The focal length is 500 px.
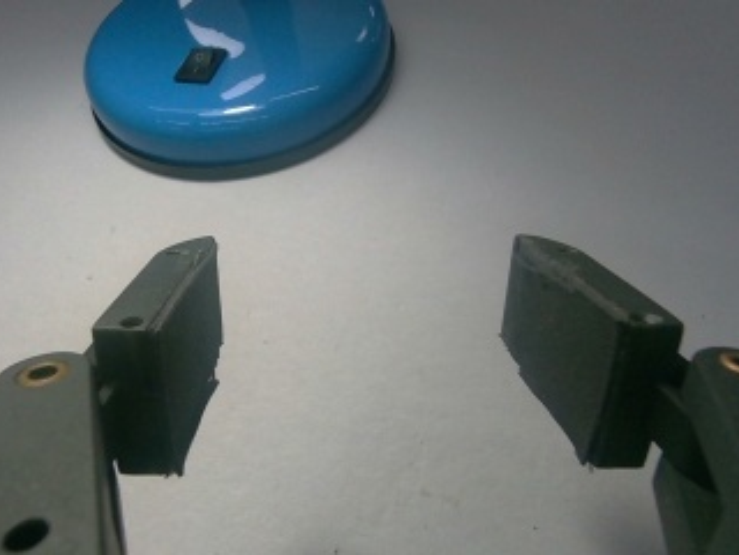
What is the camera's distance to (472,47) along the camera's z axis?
0.238 meters

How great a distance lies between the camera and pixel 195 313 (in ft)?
0.267

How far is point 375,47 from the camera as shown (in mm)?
206

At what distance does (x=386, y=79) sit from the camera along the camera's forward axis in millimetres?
222

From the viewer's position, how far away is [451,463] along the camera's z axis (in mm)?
138

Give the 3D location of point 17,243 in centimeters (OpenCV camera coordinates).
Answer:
(-13.8, -1.3, 18.4)

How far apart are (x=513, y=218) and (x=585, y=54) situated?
0.103 metres

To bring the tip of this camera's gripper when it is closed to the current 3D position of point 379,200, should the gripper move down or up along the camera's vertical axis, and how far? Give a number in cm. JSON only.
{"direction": "up", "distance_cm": 3.5}

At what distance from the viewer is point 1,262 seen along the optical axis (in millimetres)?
180

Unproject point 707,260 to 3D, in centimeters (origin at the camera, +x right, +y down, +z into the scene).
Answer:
(10.9, -0.6, 17.2)

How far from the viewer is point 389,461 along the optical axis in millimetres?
139

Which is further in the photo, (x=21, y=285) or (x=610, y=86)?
(x=610, y=86)

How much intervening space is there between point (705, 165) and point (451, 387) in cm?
13.1

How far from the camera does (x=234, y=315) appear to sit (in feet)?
0.541

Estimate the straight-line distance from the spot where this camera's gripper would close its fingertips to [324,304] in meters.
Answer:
0.056

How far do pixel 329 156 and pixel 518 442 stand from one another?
12.7 centimetres

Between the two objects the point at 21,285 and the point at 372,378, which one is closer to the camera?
the point at 372,378

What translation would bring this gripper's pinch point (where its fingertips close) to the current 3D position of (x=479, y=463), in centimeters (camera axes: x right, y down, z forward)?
(3.0, 4.4, 2.6)

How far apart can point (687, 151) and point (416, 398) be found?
5.62 inches

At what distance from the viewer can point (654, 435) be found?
7.6cm

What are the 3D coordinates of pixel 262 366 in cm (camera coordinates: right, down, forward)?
(-3.4, 2.8, 15.5)

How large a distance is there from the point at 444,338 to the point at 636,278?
0.066m

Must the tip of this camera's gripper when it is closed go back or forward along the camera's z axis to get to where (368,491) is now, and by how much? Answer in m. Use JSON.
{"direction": "forward", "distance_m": 0.022}

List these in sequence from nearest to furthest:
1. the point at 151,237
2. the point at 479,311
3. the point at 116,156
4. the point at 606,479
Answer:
1. the point at 606,479
2. the point at 479,311
3. the point at 151,237
4. the point at 116,156

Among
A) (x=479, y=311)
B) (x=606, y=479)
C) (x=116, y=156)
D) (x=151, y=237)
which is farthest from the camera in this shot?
(x=116, y=156)

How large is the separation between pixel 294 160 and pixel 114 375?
14.6 centimetres

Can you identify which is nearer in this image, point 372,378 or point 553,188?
point 372,378
